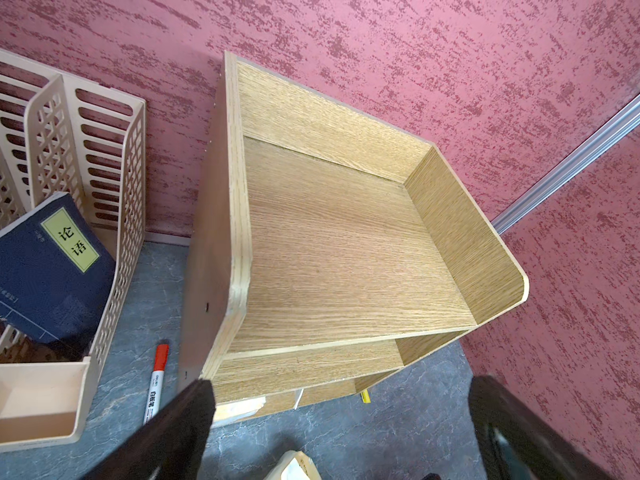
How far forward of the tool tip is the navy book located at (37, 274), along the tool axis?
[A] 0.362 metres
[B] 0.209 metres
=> [B]
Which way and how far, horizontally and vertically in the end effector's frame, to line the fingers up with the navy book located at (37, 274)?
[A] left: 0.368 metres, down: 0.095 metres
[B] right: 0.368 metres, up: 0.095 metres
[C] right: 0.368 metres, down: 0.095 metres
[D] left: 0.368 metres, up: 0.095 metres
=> [A]
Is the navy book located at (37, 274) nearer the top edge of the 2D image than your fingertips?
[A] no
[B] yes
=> [B]
